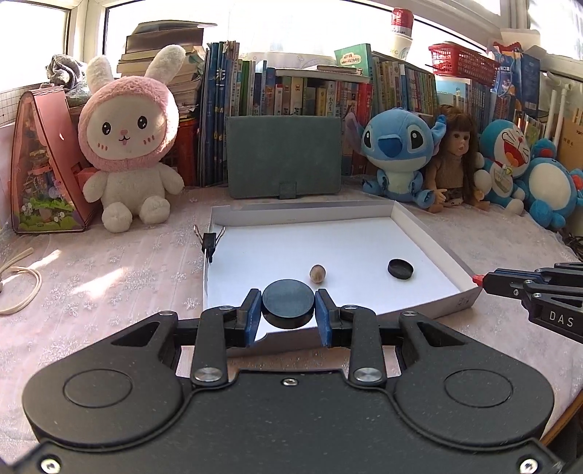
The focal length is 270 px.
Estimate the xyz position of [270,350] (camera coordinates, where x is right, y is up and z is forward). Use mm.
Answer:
(-16, -100, 210)

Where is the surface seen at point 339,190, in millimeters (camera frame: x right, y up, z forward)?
(96, 78, 521)

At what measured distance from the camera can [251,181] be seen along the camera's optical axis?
1.572 feet

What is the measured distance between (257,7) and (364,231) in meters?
0.697

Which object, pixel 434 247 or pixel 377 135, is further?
pixel 377 135

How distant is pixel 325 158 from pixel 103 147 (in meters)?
0.383

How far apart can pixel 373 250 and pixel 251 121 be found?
29.7cm

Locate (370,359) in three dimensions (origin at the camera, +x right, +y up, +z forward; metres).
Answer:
(0.022, -0.035, 0.067)

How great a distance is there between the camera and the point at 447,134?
0.480 m

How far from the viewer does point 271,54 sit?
615 millimetres

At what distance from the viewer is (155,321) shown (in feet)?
0.283

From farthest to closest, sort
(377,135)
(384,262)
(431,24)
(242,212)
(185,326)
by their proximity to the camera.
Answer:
(431,24) → (377,135) → (242,212) → (384,262) → (185,326)

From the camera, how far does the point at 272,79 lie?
1.587ft

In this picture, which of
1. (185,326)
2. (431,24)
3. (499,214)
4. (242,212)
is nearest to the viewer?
(185,326)

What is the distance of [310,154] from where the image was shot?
19.22 inches

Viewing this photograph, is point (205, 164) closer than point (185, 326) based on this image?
No

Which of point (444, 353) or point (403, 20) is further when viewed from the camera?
point (403, 20)

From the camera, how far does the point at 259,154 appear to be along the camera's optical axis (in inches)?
18.43

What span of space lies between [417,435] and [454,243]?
1.429 ft

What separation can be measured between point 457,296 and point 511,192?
1.803ft

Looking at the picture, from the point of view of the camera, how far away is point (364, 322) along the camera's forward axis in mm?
91

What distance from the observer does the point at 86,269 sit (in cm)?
27.5

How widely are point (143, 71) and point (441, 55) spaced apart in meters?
0.752
